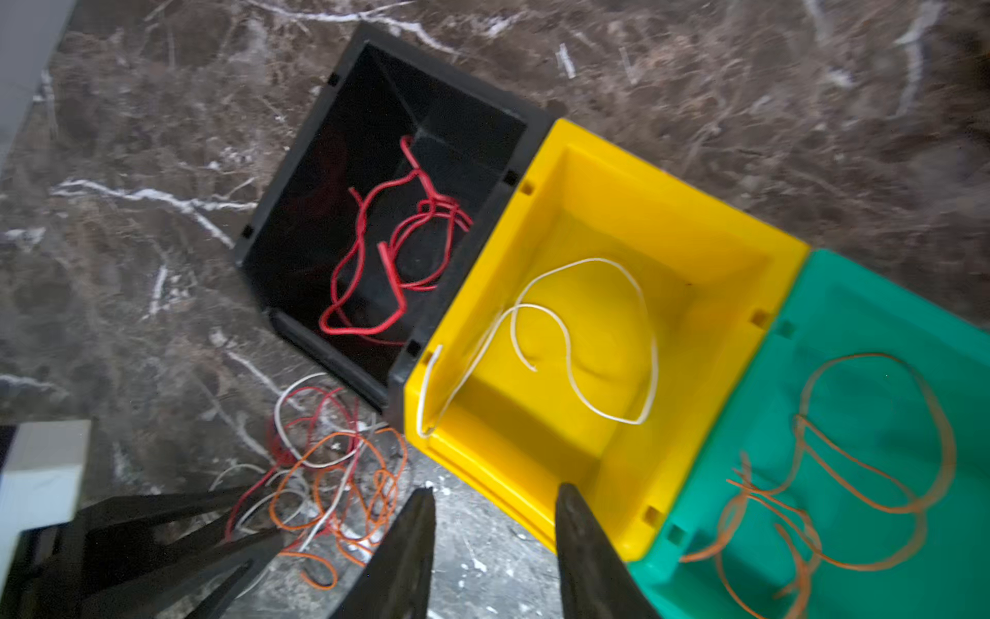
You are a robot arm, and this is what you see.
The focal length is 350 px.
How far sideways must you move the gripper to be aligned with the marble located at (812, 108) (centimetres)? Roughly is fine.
right by 20 centimetres
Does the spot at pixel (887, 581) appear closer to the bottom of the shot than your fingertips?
yes
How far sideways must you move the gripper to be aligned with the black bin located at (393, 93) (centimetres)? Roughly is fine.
left by 6 centimetres
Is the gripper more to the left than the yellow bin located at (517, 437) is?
yes
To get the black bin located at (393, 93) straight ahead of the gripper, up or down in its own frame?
up
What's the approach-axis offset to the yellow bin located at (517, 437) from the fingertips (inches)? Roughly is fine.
4 inches
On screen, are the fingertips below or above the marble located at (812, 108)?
below
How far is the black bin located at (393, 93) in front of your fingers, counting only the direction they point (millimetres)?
186 millimetres
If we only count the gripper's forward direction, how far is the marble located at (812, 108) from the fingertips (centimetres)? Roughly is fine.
19 centimetres
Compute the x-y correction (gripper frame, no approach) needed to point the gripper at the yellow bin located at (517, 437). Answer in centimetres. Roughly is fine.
right by 1 centimetre, down by 8 centimetres
